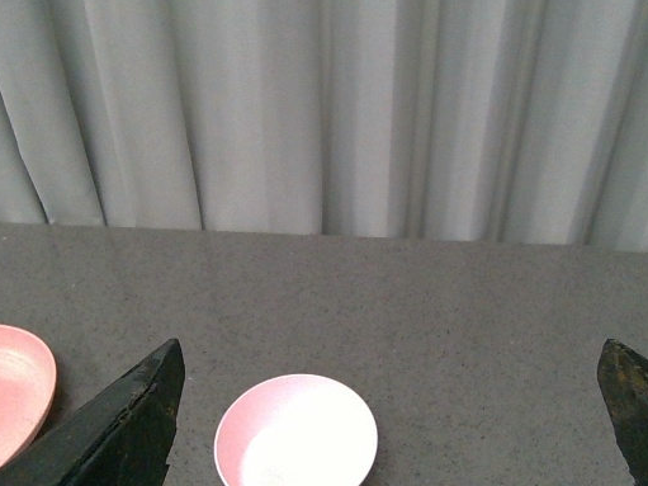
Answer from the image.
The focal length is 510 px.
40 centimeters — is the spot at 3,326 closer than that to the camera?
No
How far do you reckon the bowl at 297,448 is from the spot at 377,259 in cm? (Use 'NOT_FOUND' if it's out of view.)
30.1 centimeters
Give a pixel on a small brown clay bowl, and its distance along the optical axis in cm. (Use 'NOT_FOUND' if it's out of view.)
NOT_FOUND
